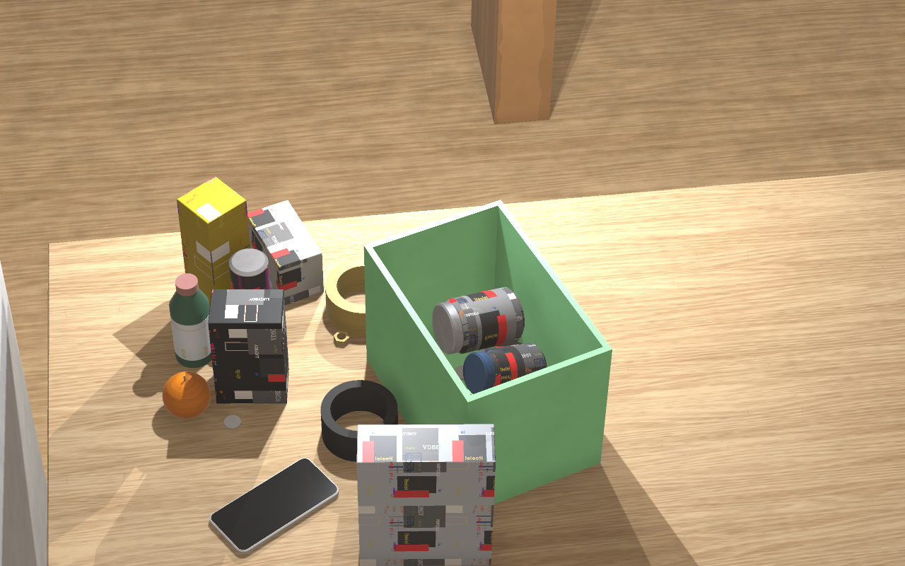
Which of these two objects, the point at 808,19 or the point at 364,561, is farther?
the point at 808,19

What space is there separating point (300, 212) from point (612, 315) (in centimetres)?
147.4

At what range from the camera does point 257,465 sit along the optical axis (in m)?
2.598

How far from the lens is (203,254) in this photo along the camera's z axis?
2684mm

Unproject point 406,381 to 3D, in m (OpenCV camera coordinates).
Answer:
(-0.061, 0.129, 2.594)

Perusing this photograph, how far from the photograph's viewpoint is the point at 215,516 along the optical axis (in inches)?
99.52

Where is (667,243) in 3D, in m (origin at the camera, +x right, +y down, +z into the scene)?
(0.314, -0.057, 2.901)

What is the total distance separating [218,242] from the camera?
2.666 metres

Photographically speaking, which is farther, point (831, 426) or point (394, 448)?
point (831, 426)

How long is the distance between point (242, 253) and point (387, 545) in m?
0.475

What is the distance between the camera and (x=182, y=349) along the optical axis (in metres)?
2.694

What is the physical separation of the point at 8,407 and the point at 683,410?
3.160 ft

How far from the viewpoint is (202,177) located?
13.866 ft

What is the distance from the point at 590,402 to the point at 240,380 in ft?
1.559

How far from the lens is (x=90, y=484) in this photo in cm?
257.1

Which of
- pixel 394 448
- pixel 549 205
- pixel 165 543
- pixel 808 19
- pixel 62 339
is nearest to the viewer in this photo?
pixel 394 448

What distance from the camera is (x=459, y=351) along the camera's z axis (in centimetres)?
259.1
